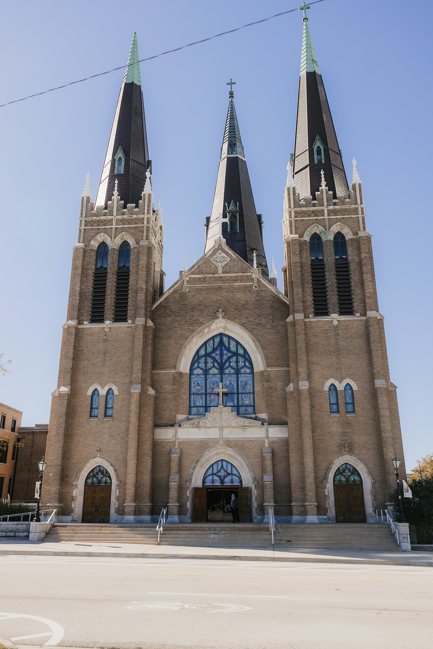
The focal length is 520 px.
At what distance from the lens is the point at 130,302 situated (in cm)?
2841

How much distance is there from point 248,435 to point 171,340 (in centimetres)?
663

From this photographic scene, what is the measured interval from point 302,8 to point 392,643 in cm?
1182

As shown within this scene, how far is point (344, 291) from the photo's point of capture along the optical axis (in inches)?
1094

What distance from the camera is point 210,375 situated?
2742cm

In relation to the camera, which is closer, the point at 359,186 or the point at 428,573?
the point at 428,573

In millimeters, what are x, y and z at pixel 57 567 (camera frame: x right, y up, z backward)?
(-4230, -6441, -13664)

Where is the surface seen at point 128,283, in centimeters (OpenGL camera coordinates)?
(-501, 231, -2917)

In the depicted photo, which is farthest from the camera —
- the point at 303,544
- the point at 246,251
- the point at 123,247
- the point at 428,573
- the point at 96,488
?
the point at 246,251

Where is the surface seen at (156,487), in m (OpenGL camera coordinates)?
(-2.97, -8.04, -25.44)

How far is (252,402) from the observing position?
26766 mm

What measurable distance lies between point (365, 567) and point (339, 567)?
791 mm

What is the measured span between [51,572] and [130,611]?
5.56 meters

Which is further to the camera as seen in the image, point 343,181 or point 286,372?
point 343,181

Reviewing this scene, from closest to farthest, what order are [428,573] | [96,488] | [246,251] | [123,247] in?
1. [428,573]
2. [96,488]
3. [123,247]
4. [246,251]

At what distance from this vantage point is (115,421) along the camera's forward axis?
1027 inches

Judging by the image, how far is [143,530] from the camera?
22234 millimetres

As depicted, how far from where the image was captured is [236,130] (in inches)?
1729

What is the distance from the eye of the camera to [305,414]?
24625mm

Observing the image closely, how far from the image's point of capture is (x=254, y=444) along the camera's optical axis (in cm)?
2550

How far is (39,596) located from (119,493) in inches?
657

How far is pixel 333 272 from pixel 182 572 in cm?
1922

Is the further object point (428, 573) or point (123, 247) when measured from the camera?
point (123, 247)
